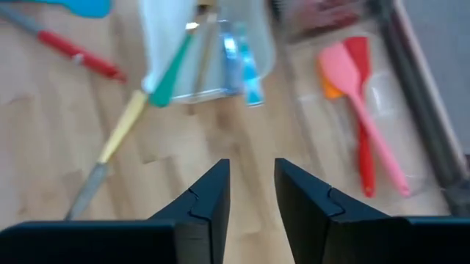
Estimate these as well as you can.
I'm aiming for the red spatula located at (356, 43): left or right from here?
Confirmed: right.
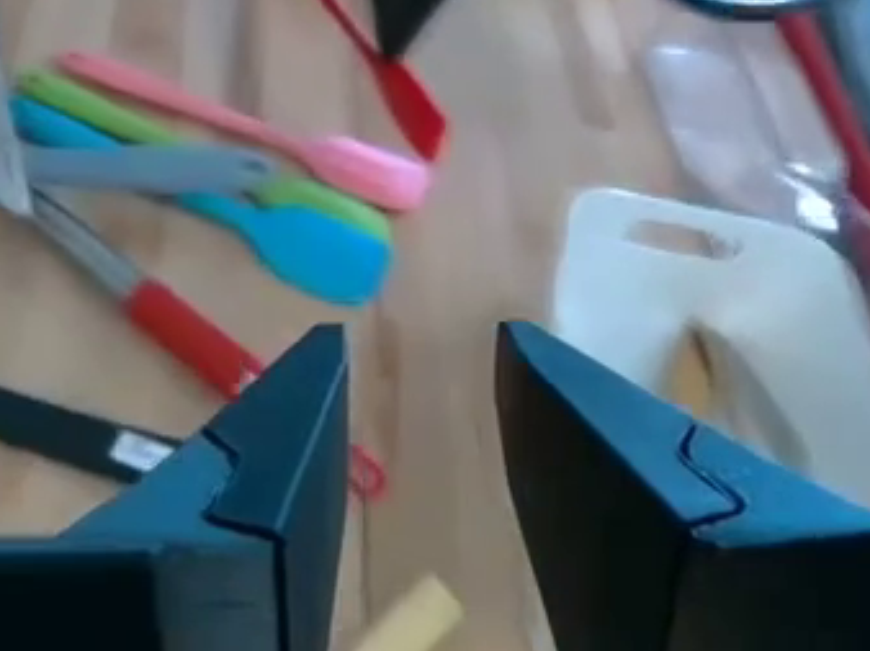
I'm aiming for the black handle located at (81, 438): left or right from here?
Confirmed: left.
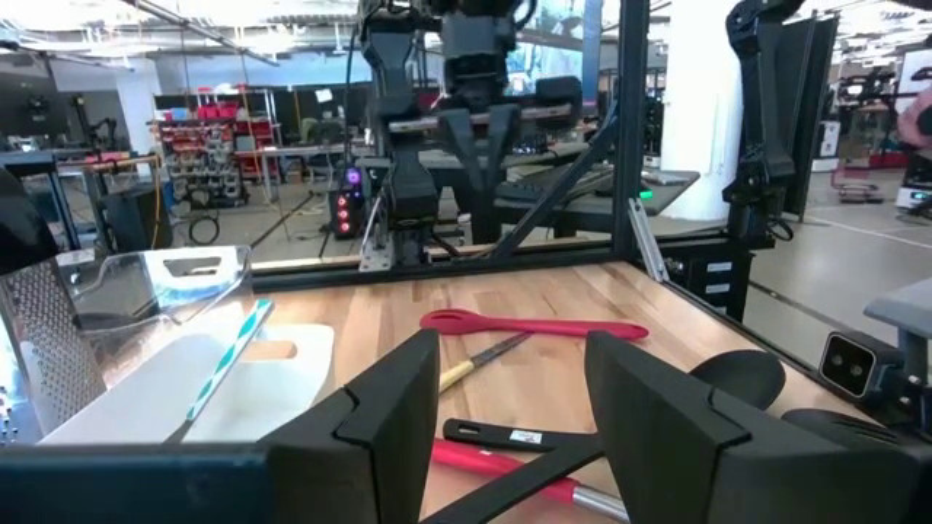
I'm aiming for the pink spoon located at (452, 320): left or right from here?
Confirmed: left.
